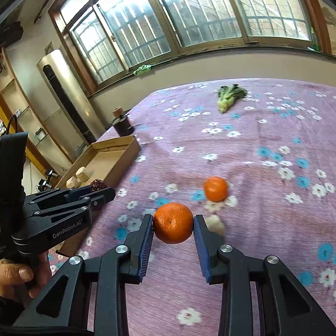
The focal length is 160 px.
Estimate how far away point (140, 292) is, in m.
0.16
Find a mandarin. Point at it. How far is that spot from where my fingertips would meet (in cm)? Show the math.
Where the fingertips would meet: at (173, 222), depth: about 12.9 cm
Mandarin: at (173, 222), depth: about 11.1 cm
Forward = object depth - fingertip depth = 11.1 - 12.9 = -1.8 cm
Right of the fingertips: about 0.0 cm
Down from the fingertips: about -0.5 cm
Straight-line distance = sqrt(forward^2 + right^2 + down^2) = sqrt((-1.8)^2 + 0.0^2 + (-0.5)^2) = 1.9 cm
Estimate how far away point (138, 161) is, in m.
0.35
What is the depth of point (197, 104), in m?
0.46
